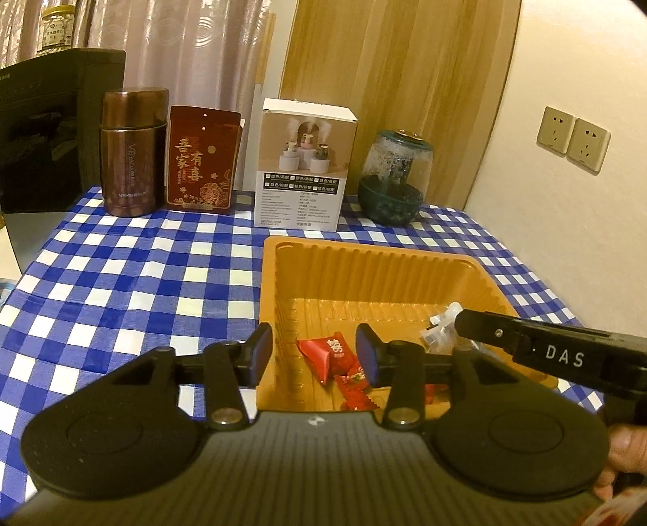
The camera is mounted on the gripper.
For this image, determine the depth of the checked worktop seen at x=134, y=279. Measure in millimeters. A rough figure will do. About 300 mm
Between the surface at x=169, y=353 and the orange tray seen at x=364, y=259, what's closest to the camera? The surface at x=169, y=353
Determine whether the surface at x=174, y=64 or the red candies seen at x=330, y=353 is closer to the camera. The red candies seen at x=330, y=353
From this vantage point, how far off is the surface at x=479, y=370 in millimeters? A rough figure will do. About 79 mm
Give me the direct distance from the checked worktop seen at x=134, y=279 to the red candies seen at x=330, y=353. Measure in millimeters. A rough figure will do. About 234 mm
